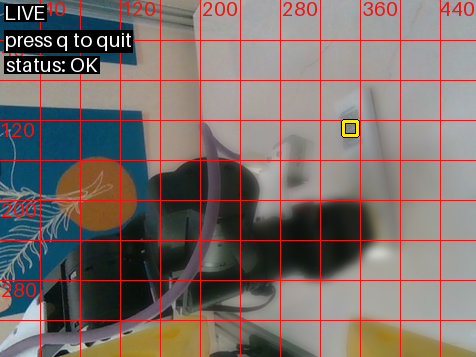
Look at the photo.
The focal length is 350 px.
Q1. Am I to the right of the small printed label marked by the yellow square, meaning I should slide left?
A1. nope

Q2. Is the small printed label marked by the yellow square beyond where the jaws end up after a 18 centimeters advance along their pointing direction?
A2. yep

